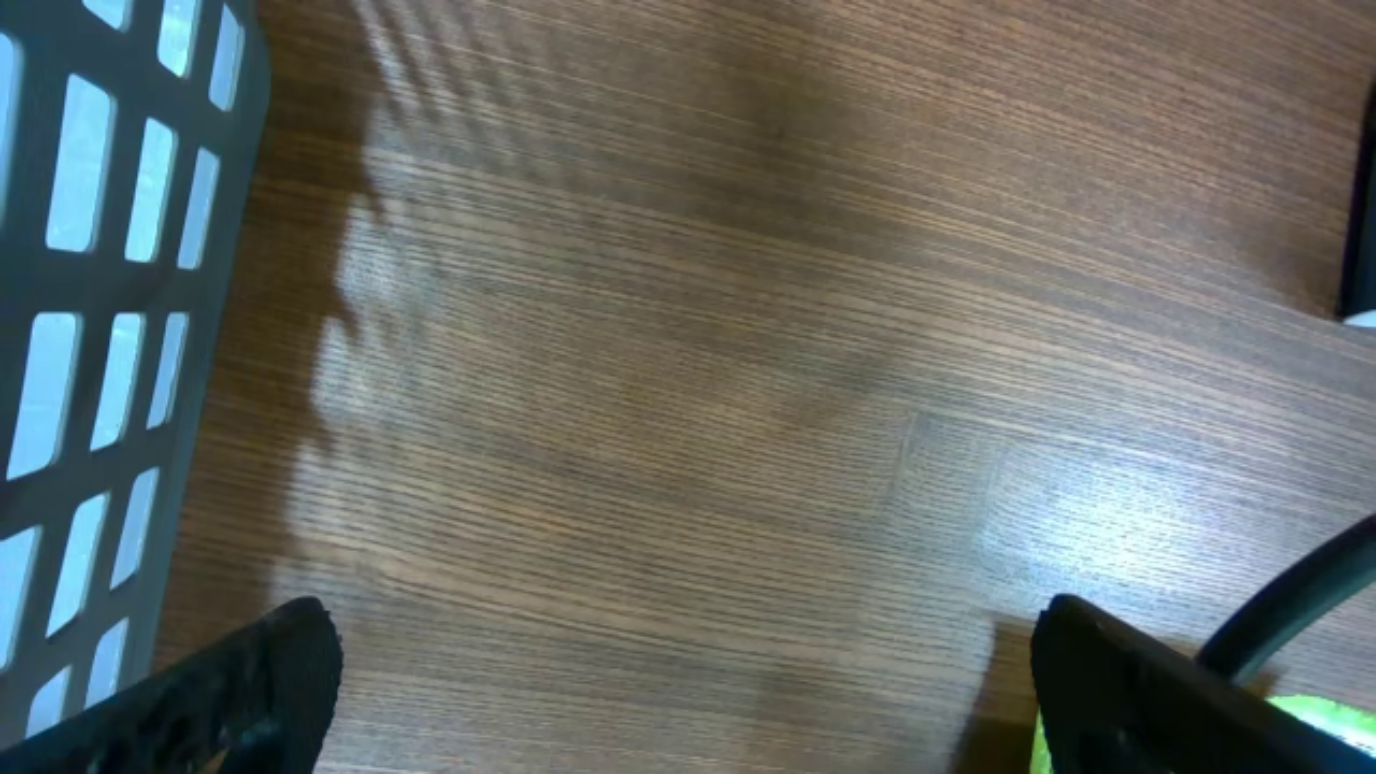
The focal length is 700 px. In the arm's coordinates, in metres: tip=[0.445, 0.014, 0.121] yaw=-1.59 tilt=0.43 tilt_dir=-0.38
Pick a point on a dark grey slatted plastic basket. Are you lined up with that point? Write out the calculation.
Dark grey slatted plastic basket: at (132, 74)
Where the gripper would land: (621, 470)
Gap right in the image ≈ -0.099 m
Gap up in the image ≈ 0.091 m
Image right, in the arm's axes = (cos(yaw), sin(yaw)) = (cos(-1.59), sin(-1.59)) = (-0.019, -1.000)
Image up, in the arm's axes = (-sin(yaw), cos(yaw)) = (1.000, -0.019)
Move = gap right × image right + gap up × image up = -0.099 × (-0.019, -1.000) + 0.091 × (1.000, -0.019) = (0.093, 0.097) m
New position = tip + move = (0.445, 0.014) + (0.093, 0.097) = (0.538, 0.111) m
Length of the move = √(0.093² + 0.097²) = 0.134 m
Lined up (within 0.02 m)? 0.134 ≥ 0.02, so no
